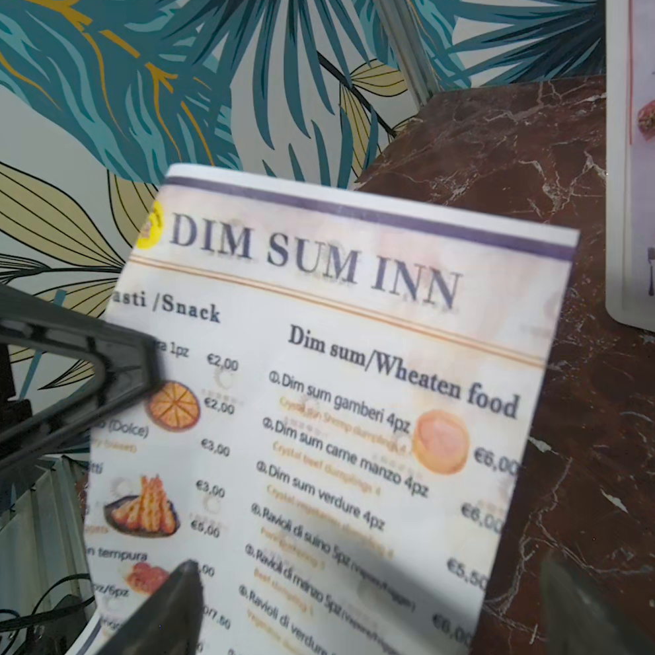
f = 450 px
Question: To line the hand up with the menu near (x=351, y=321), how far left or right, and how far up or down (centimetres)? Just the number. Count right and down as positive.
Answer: [-0.6, -3.7]

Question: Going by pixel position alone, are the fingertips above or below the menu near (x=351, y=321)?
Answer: below

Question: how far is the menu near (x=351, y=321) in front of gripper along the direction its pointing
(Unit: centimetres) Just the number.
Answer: 4.3

